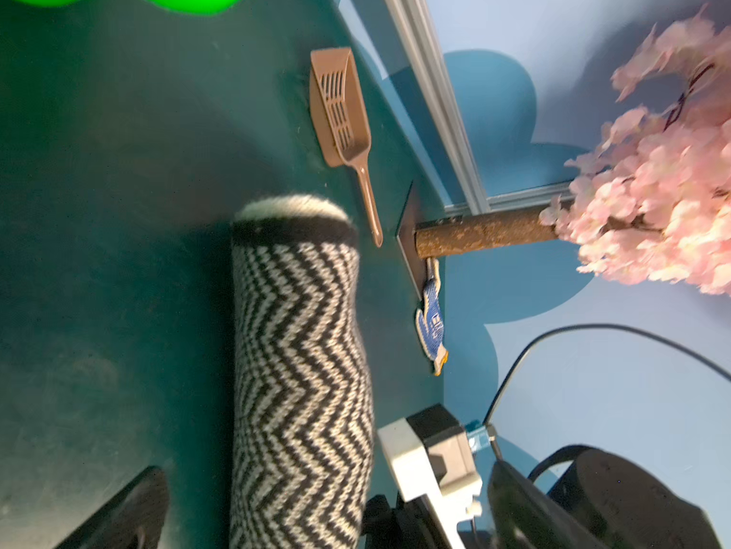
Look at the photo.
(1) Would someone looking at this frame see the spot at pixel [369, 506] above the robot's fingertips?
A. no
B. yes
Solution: A. no
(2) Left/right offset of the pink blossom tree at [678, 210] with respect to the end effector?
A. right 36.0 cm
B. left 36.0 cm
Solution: A. right 36.0 cm
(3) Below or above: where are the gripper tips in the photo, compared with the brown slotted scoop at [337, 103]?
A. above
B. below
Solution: B. below
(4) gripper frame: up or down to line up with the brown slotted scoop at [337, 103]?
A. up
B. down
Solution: A. up
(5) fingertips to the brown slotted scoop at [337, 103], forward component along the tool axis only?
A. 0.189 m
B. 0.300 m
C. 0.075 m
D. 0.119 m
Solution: B. 0.300 m
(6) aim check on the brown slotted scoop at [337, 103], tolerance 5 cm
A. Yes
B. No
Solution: B. No
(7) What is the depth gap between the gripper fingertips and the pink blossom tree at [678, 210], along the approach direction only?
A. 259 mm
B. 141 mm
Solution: A. 259 mm
